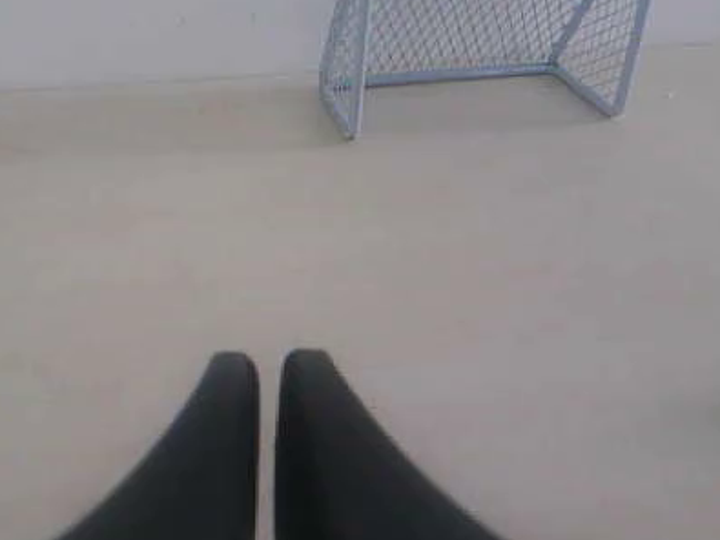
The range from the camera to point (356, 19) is 59 cm.
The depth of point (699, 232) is 53 cm.
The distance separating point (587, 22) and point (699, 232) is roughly 23 cm.
